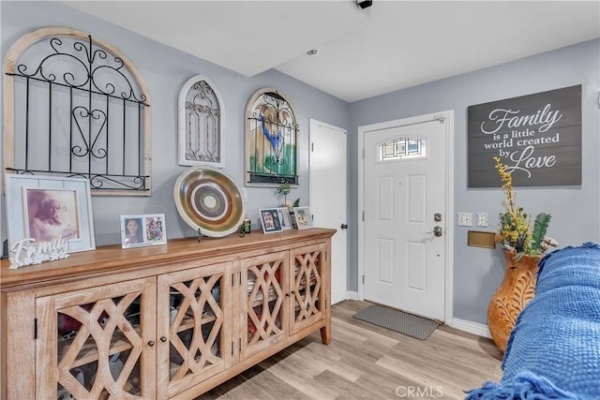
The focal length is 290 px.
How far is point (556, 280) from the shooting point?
877 mm

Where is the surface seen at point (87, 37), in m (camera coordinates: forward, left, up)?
(1.58, 1.16, 0.89)

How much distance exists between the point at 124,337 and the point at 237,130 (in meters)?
1.58

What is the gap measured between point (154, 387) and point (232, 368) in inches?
18.1

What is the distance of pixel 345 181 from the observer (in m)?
3.45

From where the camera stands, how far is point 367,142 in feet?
11.0

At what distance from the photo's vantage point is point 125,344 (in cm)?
134

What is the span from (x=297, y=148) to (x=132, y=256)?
185 centimetres

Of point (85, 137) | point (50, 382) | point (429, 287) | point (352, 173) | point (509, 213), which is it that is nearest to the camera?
point (50, 382)

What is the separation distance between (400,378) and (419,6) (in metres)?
2.37

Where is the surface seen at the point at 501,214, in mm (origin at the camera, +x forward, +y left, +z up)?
(2492, -1731, -121)

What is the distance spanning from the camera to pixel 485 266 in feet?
8.50

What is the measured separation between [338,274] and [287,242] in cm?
151

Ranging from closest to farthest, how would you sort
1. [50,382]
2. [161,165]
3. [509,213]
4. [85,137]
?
[50,382] → [85,137] → [161,165] → [509,213]

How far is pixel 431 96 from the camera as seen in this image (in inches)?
113

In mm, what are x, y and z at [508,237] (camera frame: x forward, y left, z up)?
(2270, -1635, -294)

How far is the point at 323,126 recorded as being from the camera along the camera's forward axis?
3137 millimetres

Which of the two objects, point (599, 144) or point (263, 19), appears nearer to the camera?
point (263, 19)

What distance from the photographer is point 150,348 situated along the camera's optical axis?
4.57 feet

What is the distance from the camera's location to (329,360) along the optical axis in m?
2.19

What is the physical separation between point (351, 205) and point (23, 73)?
2.94m

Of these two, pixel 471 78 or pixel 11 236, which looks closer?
pixel 11 236

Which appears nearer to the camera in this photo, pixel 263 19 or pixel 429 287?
pixel 263 19
